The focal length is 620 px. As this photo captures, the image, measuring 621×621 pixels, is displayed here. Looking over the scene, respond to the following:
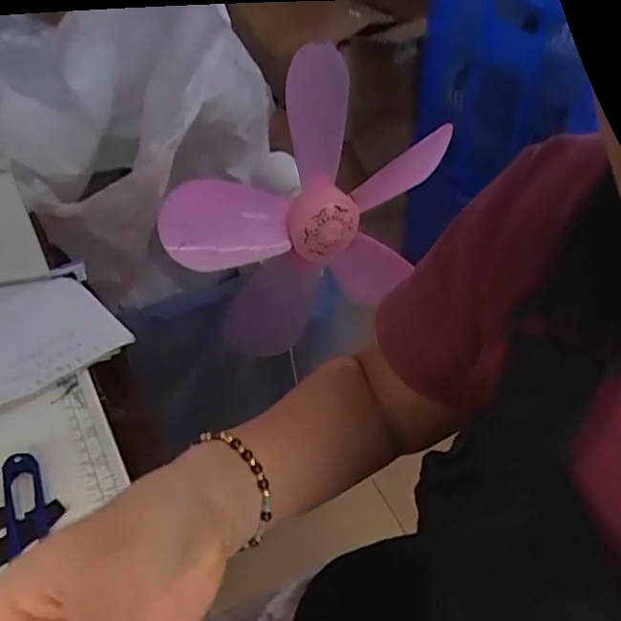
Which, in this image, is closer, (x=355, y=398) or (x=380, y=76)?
(x=355, y=398)

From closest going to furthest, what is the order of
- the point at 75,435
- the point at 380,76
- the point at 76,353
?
the point at 75,435, the point at 76,353, the point at 380,76

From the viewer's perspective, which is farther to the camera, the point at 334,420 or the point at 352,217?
the point at 352,217

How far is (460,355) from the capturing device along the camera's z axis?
0.954 feet

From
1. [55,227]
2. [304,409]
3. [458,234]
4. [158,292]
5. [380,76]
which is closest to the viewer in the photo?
[458,234]

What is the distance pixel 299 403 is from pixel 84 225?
357mm

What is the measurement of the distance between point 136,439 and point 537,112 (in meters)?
0.947

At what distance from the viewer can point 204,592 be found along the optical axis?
0.804 ft

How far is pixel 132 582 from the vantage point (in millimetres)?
203

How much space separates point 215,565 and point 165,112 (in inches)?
16.67

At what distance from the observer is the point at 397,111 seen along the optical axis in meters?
1.579

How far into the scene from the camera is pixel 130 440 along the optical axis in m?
0.495

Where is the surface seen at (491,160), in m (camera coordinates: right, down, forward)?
(0.330, -0.274, 1.129)

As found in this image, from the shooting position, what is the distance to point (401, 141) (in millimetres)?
1617

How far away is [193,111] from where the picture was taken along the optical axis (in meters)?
0.511

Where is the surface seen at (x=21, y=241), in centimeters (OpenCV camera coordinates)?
(-27.5, -6.6, 59.1)

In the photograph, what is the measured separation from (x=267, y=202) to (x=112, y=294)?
225mm

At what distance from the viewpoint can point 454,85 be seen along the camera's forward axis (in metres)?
1.105

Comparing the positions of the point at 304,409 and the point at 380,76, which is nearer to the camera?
the point at 304,409

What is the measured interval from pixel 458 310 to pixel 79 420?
0.912 feet

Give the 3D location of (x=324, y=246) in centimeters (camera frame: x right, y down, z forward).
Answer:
(1.3, -5.9, 56.4)

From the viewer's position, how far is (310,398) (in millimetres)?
388

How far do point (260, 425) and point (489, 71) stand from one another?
0.952 m
